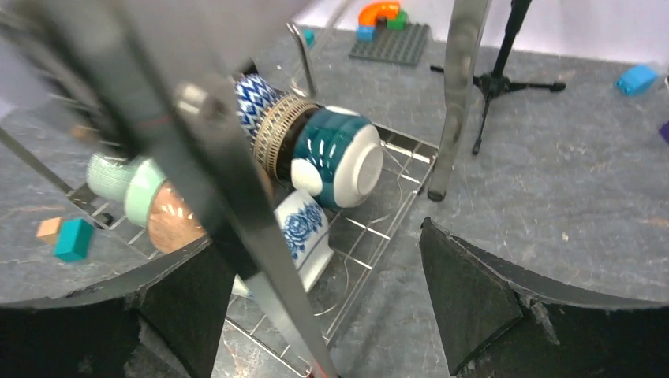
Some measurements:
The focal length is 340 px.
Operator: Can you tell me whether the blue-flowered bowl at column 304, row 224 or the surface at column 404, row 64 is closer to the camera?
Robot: The blue-flowered bowl at column 304, row 224
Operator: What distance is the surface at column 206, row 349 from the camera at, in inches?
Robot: 4.3 in
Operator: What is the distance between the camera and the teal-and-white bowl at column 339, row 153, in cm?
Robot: 31.0 cm
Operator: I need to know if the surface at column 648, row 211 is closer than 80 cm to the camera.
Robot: Yes
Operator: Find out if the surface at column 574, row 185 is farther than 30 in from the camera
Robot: No
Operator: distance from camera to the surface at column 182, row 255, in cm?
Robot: 10.2 cm
